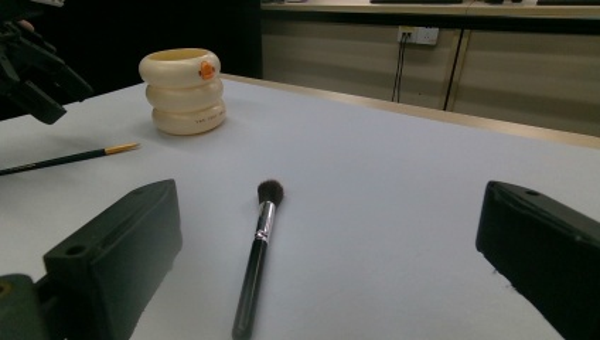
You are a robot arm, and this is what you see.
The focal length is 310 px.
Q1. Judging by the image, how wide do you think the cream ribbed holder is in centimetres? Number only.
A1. 9.8

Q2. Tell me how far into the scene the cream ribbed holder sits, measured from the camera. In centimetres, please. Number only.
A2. 37.1

